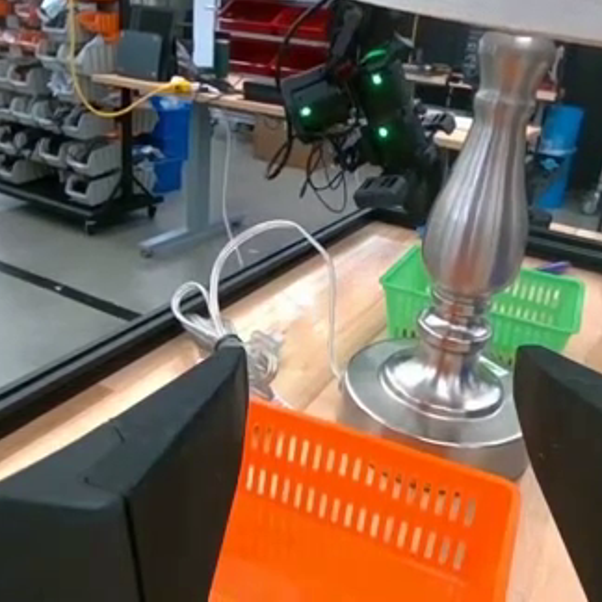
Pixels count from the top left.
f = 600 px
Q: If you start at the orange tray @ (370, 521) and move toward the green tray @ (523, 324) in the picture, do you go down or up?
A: up
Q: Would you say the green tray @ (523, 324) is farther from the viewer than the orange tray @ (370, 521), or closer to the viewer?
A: farther
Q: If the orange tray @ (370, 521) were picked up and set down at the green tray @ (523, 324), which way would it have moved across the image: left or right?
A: right
